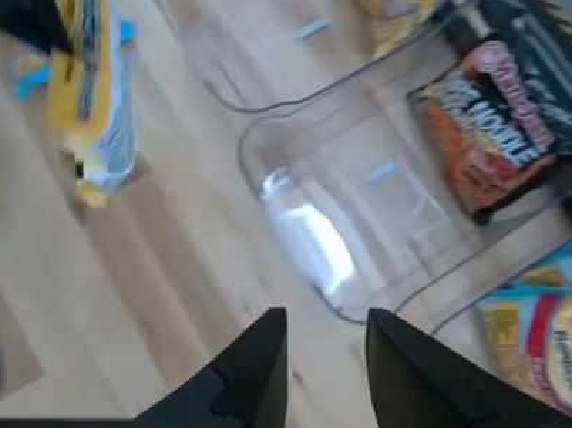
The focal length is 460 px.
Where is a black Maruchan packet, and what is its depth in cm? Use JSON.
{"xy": [500, 117], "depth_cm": 36.7}
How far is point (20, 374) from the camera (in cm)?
40.2
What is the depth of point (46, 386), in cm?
40.2
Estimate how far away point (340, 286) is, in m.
0.42
